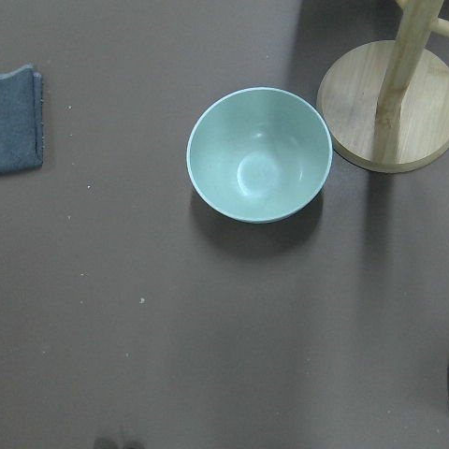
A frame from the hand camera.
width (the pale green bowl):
0.13 meters
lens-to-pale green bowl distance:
0.44 meters
